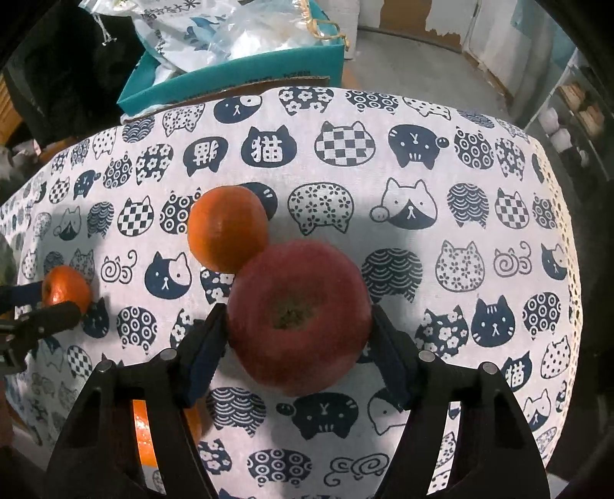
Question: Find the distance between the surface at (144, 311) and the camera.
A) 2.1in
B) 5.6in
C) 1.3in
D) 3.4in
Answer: B) 5.6in

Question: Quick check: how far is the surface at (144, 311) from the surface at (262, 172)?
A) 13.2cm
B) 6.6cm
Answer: A) 13.2cm

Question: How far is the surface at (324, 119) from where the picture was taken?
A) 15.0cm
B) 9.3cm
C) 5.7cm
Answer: A) 15.0cm

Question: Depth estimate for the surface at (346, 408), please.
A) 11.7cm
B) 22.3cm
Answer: A) 11.7cm

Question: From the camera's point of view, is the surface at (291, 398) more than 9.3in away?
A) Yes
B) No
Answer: B) No

